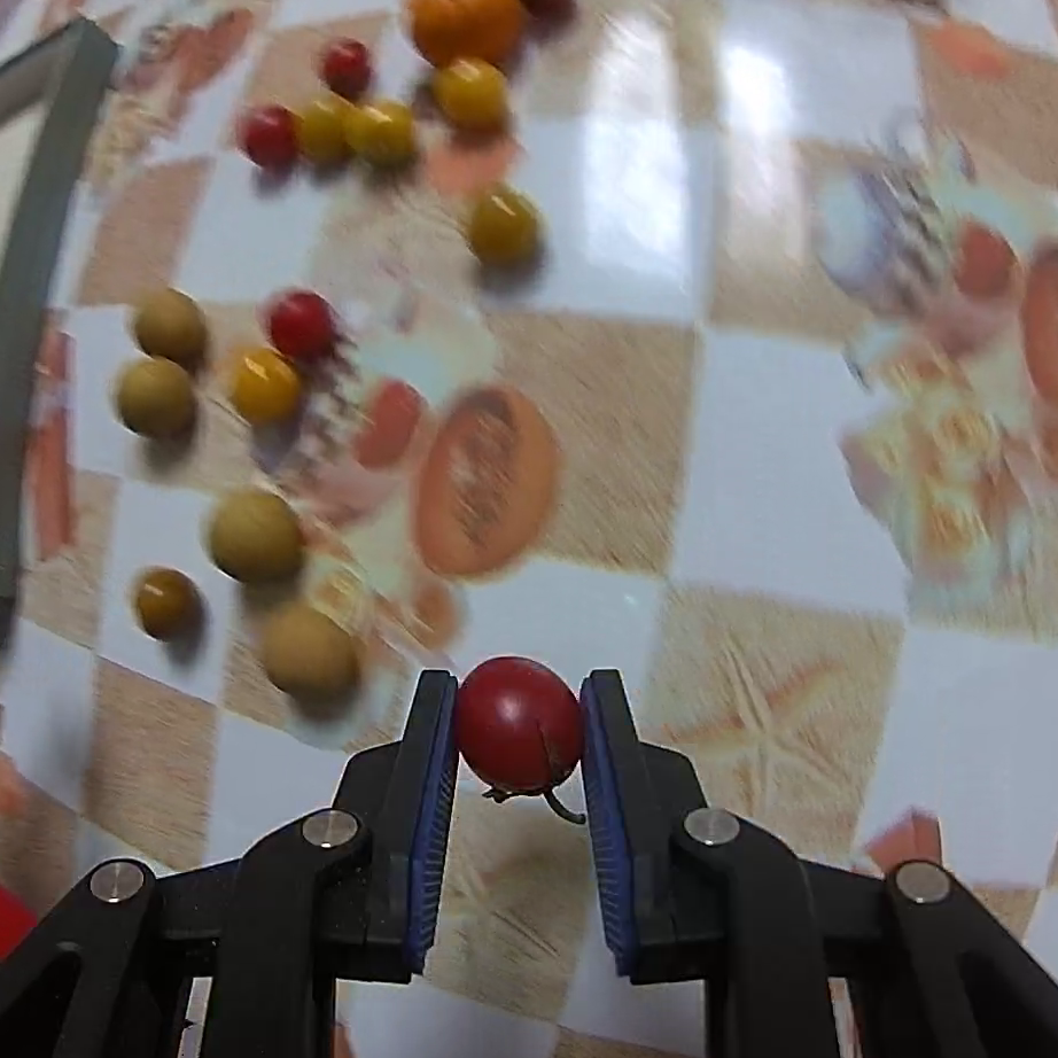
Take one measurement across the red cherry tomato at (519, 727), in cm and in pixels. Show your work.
Physical size ≈ 2.3 cm
Edge pixels: (517, 656), (521, 795)
Size in pixels = √((521 − 517)² + (795 − 656)²) = 139 px
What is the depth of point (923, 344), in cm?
16.0
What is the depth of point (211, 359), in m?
0.22
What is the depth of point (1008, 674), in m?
0.14
